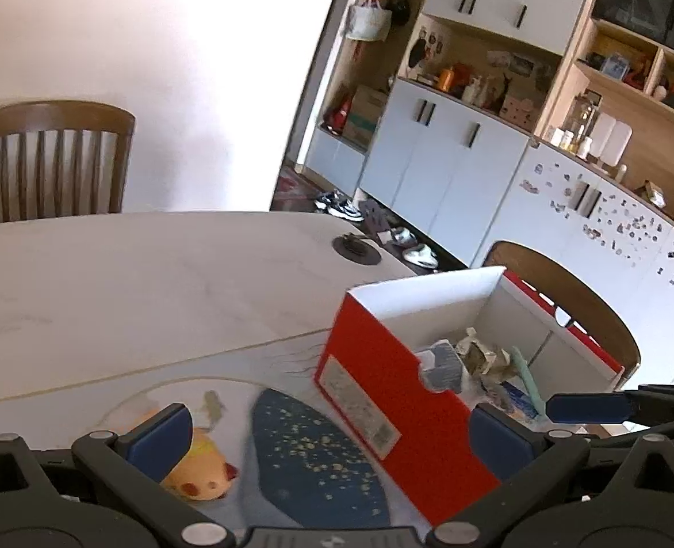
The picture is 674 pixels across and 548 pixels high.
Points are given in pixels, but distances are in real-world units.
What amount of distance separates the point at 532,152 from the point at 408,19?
1.531m

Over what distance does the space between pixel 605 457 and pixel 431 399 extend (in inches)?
8.92

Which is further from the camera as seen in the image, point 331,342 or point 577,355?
point 577,355

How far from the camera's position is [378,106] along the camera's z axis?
8.794 feet

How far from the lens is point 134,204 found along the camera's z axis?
1205 millimetres

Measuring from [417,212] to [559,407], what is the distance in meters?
2.376

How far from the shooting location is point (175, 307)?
1.431 ft

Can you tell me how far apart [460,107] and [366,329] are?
2.215 m

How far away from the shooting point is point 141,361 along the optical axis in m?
0.360

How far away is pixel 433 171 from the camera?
241.5 cm

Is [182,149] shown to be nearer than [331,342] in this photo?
No

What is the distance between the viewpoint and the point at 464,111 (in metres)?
2.202

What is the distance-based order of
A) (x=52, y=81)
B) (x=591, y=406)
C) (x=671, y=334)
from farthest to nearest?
1. (x=671, y=334)
2. (x=52, y=81)
3. (x=591, y=406)

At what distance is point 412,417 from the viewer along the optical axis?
31.5 cm

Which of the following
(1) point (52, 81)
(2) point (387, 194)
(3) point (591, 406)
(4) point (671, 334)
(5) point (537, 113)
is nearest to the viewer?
(3) point (591, 406)

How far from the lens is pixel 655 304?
1.520 meters

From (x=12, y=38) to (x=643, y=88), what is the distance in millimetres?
2418

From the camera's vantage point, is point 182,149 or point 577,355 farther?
point 182,149

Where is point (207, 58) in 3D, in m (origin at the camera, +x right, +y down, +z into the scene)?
(-0.367, -0.626, 1.090)

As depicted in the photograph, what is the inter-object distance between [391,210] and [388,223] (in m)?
0.147

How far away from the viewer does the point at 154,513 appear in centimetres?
6.0

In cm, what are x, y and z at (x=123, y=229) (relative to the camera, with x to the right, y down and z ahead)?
(-28.7, -6.4, 52.9)

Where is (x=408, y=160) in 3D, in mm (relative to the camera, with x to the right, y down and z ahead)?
(432, -696, 2540)
